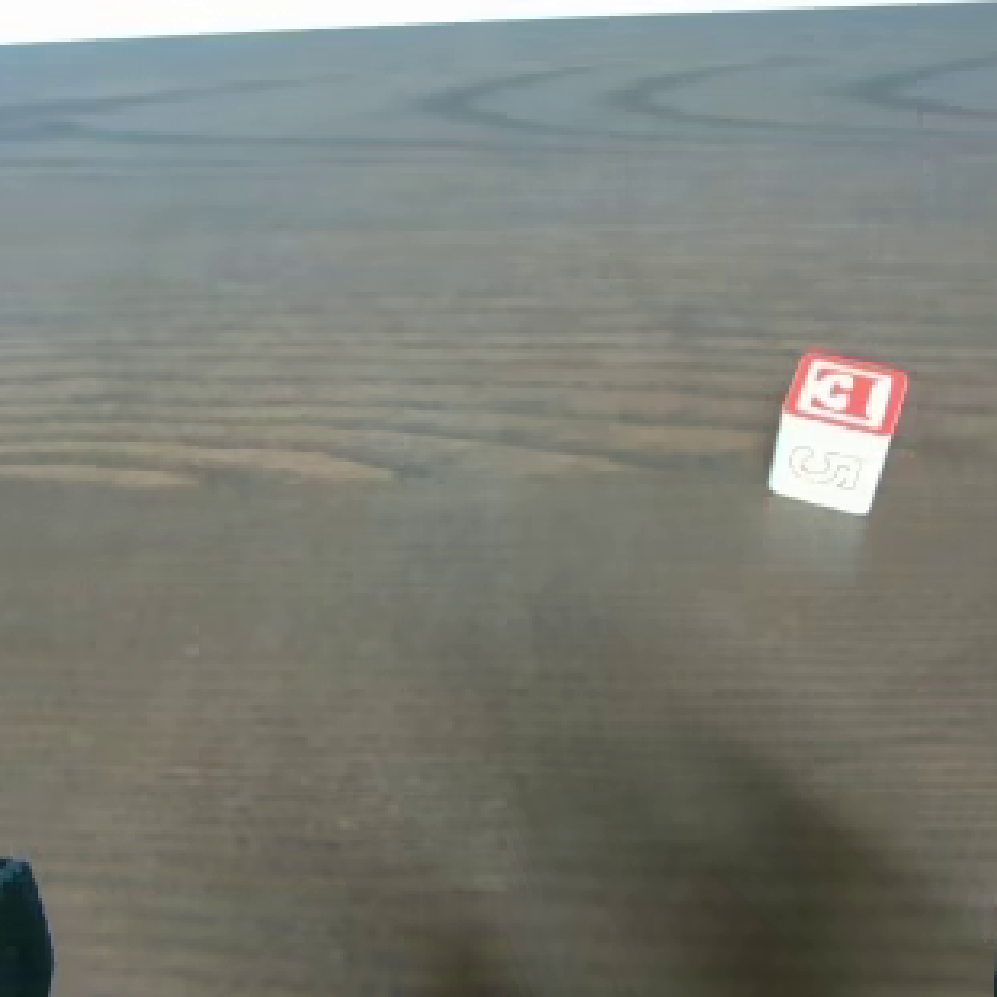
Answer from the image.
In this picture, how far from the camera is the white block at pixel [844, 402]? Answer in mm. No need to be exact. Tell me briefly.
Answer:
Maybe 286 mm.
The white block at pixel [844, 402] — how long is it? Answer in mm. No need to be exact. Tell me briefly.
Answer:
42 mm.
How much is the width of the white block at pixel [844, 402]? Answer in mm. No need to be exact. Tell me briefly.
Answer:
Just about 30 mm.
